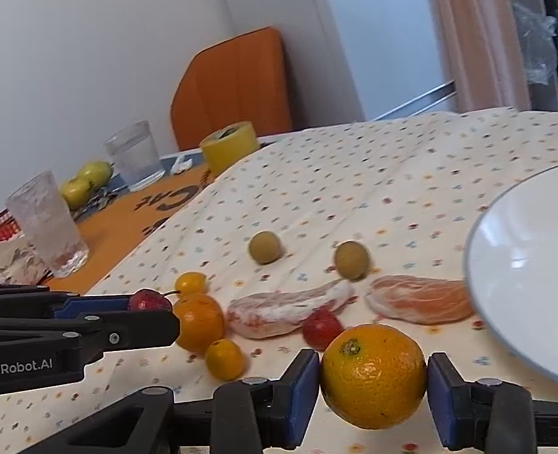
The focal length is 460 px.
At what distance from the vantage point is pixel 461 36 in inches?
43.46

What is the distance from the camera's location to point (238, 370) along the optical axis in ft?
0.89

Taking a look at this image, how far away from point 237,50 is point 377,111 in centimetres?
45.7

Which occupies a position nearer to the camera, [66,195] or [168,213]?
[168,213]

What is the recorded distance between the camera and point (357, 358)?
0.13 meters

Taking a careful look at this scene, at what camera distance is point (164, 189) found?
0.71 m

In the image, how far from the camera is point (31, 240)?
0.54m

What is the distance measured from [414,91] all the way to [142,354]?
100.8cm

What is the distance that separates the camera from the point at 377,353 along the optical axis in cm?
13.0

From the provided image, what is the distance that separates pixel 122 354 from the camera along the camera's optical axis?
349 millimetres

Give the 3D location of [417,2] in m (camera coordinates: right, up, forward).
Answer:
(0.331, 0.587, 1.051)

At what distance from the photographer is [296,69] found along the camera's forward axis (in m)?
1.19

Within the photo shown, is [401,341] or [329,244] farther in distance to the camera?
[329,244]

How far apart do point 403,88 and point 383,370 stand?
1.09 m

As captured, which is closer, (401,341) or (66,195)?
(401,341)

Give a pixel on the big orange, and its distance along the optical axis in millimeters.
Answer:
[373, 375], 125 millimeters

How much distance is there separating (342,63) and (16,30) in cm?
95.8

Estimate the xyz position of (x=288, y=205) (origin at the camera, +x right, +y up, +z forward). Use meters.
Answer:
(0.009, 0.021, 0.460)
